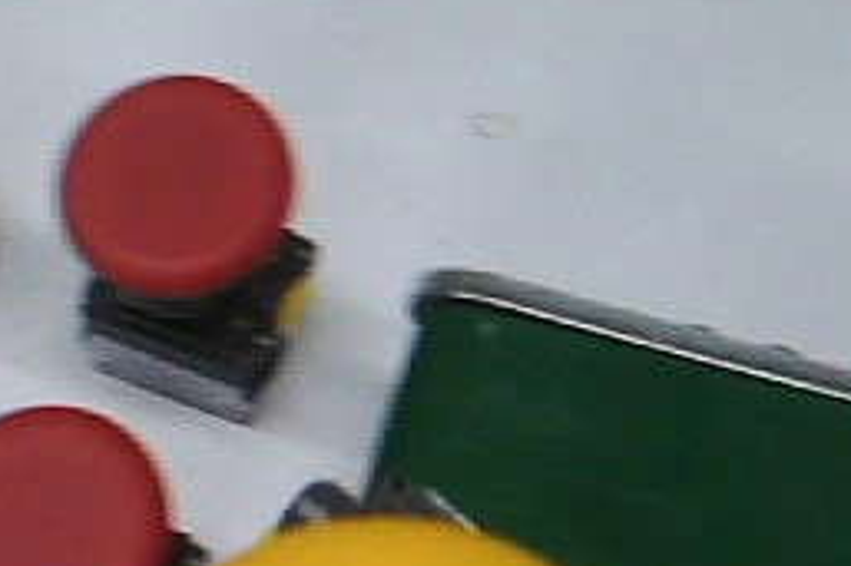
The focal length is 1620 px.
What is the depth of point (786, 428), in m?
0.249
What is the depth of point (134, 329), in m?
0.289
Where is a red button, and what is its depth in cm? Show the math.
Location: (177, 173)
Opposite edges: (64, 187), (293, 187)
Apparent size = 293 - 64 = 229 px
Actual size ≈ 3.6 cm
Depth = focal length * actual size / apparent size = 1620 * 3.6 / 229 = 25.5 cm
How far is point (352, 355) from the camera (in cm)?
32.4
